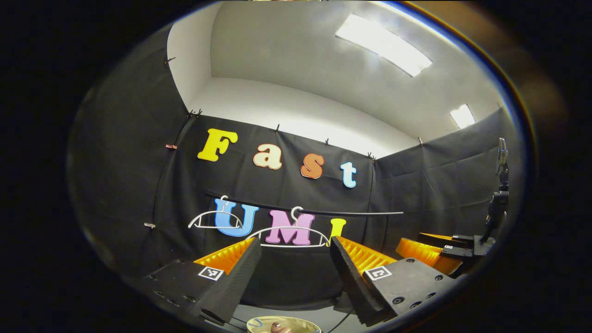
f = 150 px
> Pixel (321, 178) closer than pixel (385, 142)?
Yes.
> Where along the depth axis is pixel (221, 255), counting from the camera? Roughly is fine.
Estimated at 4 inches.
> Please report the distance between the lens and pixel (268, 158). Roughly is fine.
47 inches.
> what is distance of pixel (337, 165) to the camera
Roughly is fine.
It's roughly 52 inches from the lens.
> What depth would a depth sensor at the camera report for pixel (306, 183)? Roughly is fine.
The depth is 46 inches.
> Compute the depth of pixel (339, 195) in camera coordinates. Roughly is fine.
Close to 47 inches.
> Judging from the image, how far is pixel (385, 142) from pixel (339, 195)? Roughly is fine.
roughly 61 inches
